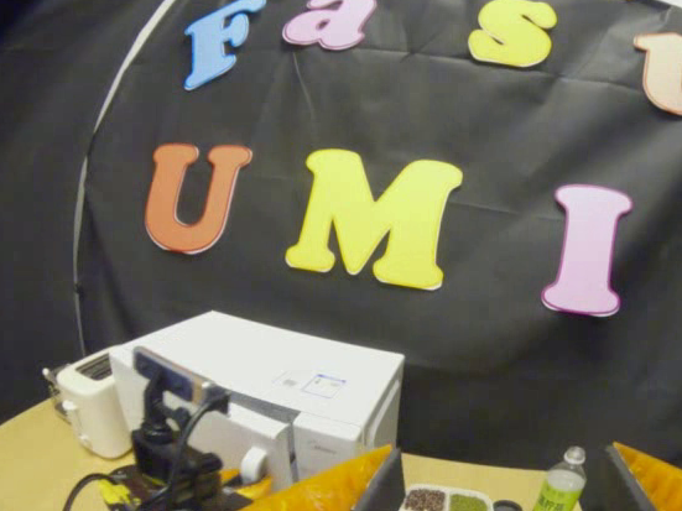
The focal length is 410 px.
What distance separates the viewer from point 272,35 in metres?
0.913

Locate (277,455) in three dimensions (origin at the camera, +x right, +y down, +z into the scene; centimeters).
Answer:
(-9.5, 25.5, 41.2)

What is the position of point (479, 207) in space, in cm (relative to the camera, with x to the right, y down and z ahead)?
(28.2, -11.8, 78.3)

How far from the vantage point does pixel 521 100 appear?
74.4 cm

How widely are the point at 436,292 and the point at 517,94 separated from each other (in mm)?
530

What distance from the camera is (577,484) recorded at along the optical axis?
0.373 meters

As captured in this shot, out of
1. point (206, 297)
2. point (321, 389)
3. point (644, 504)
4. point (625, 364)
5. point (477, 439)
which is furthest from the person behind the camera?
point (206, 297)

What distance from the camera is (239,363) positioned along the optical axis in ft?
1.873

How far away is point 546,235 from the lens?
28.35 inches

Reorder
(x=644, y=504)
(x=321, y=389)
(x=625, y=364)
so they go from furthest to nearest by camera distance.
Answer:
(x=625, y=364)
(x=321, y=389)
(x=644, y=504)

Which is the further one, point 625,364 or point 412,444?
point 412,444

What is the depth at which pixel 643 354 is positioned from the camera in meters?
0.620

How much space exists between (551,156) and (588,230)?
0.198 m

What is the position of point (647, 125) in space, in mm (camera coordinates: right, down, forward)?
(626, -360, 632)

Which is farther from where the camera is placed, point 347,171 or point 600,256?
point 347,171

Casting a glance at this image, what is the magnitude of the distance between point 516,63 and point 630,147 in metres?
0.339

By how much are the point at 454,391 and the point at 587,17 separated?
1.087 meters

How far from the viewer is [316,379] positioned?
534mm

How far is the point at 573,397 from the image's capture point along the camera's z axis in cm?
67.8

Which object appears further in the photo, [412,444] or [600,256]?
[412,444]

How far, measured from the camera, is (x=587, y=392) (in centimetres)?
66.6

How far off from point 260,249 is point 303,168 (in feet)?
0.740

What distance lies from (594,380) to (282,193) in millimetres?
839
